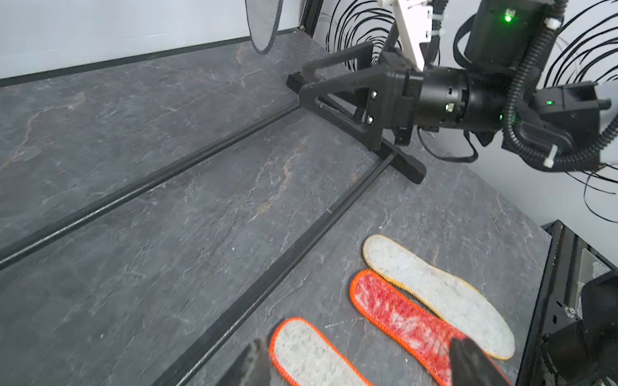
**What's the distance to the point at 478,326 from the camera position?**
It's roughly 437 mm from the lens.

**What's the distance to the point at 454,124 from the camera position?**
It's roughly 305 mm from the lens.

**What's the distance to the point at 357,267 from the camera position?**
It's roughly 455 mm from the lens.

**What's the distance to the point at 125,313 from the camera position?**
It's roughly 359 mm from the lens.

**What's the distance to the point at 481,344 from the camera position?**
It's roughly 423 mm from the lens.

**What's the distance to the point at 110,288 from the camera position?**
It's roughly 368 mm from the lens.

